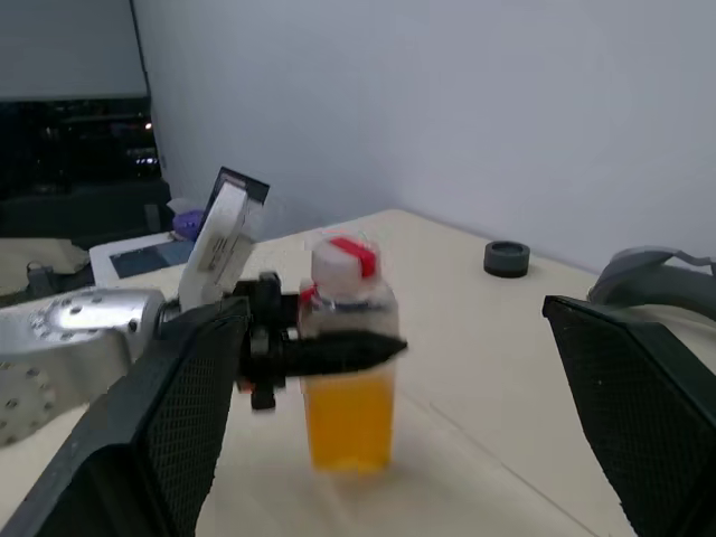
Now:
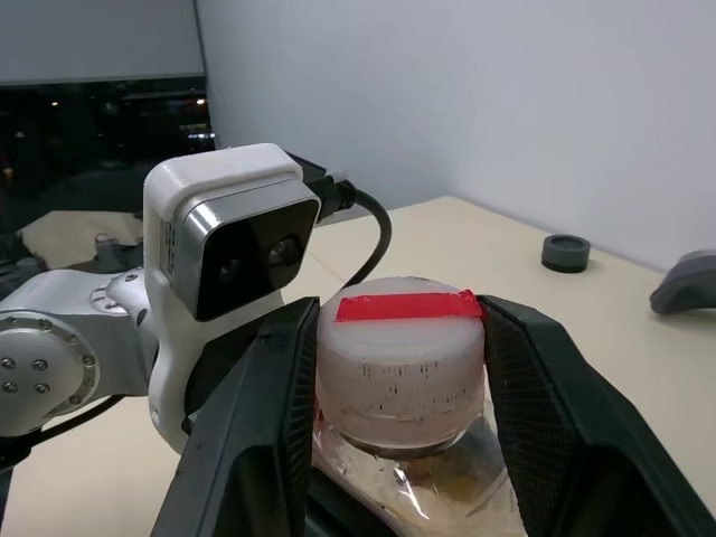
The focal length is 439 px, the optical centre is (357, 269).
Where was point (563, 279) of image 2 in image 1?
[505, 283]
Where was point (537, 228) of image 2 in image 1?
[480, 237]
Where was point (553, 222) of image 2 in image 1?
[497, 230]
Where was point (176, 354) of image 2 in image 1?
moved
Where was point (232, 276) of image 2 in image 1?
moved
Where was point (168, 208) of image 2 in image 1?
moved
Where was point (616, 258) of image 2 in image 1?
[556, 263]
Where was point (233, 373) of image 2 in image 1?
on the gripper
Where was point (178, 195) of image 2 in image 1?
moved
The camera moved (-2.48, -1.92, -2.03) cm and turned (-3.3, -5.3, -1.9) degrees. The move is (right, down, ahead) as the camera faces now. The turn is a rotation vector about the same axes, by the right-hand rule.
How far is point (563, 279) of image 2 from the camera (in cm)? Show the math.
Match in image 1: (505, 283)
Lens distortion: small
Corrected for the turn = (505, 283) rotated by (3.3, 5.3, 1.9) degrees = (552, 264)
Disparity in y = 264 - 279 = -15 px
Pixels from centre = 264 - 269 = -5 px
Depth = (focal length * move down - pixels from centre * move ahead) / disparity = (439 * (-1.92) - (-5) * (-2.03)) / (-15) = (-842.88 - 10.15) / (-15) = -853.03 / (-15) = 56.9 cm
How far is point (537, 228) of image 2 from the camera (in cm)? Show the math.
Match in image 1: (480, 237)
Lens distortion: small
Corrected for the turn = (480, 237) rotated by (3.3, 5.3, 1.9) degrees = (527, 215)
Disparity in y = 215 - 228 = -13 px
Pixels from centre = 215 - 269 = -54 px
Depth = (focal length * move down - pixels from centre * move ahead) / disparity = (439 * (-1.92) - (-54) * (-2.03)) / (-13) = (-842.88 - 109.62) / (-13) = -952.5 / (-13) = 73.3 cm
